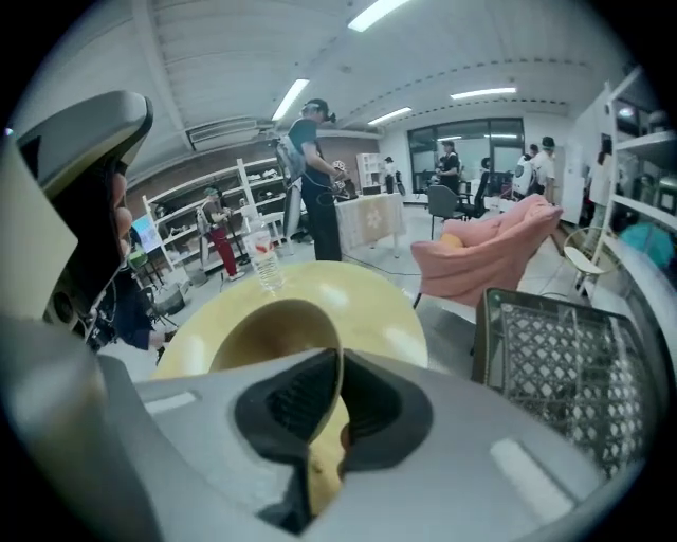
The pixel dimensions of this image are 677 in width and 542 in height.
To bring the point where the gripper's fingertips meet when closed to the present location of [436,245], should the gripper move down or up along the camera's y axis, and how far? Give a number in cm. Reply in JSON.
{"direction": "up", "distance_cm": 18.5}

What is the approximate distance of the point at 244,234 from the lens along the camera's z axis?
13.55 inches

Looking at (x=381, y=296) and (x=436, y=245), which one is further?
(x=436, y=245)

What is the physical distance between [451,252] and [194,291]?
3.63m

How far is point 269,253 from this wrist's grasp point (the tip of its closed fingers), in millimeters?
343

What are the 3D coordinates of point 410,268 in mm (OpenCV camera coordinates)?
(797, -28, 1737)

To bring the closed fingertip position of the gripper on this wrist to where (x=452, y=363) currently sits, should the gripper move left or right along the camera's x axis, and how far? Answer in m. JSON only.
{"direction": "right", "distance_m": 0.680}

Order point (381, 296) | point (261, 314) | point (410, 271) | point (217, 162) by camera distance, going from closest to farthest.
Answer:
point (261, 314) → point (381, 296) → point (410, 271) → point (217, 162)

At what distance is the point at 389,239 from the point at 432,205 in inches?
34.03

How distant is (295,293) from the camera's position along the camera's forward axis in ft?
1.27

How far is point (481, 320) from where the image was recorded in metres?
0.29

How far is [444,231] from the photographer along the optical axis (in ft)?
3.49

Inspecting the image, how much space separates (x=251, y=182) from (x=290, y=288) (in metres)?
3.54

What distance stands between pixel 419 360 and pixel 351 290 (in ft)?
0.67

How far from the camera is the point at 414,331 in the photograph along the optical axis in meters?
0.23

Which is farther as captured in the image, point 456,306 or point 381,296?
point 456,306

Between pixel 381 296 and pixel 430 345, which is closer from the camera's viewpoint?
pixel 381 296

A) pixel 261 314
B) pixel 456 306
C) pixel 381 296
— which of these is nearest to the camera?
pixel 261 314

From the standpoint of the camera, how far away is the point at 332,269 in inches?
18.09

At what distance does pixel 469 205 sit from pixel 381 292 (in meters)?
2.80

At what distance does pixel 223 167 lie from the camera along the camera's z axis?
2673 millimetres

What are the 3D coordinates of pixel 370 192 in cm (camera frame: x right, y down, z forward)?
(35.9, -95.4, 180.6)

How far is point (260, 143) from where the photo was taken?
115.39 inches

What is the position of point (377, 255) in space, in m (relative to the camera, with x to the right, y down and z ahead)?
(0.494, -0.208, 2.155)

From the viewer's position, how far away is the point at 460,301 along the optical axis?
0.75 m

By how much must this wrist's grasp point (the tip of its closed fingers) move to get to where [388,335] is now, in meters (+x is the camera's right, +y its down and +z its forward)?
(0.083, 0.050, 0.134)

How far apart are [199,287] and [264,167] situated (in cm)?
282.6
